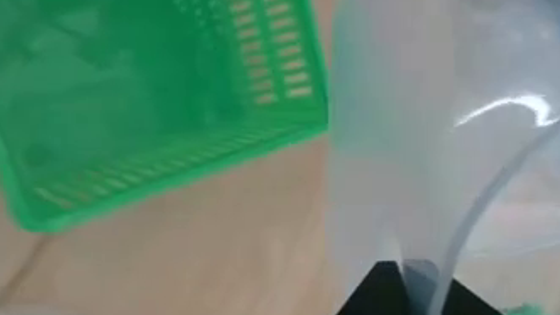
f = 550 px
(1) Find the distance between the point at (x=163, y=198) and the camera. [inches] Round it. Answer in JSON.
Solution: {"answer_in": 11}
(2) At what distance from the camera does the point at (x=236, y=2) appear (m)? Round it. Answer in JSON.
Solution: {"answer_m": 0.29}
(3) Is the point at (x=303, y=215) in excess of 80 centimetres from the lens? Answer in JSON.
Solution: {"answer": false}
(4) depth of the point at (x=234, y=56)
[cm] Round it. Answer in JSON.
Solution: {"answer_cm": 30}
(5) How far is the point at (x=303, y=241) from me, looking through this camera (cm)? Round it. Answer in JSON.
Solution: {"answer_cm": 33}
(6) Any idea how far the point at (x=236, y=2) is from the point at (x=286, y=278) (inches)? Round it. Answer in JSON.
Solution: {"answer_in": 6}
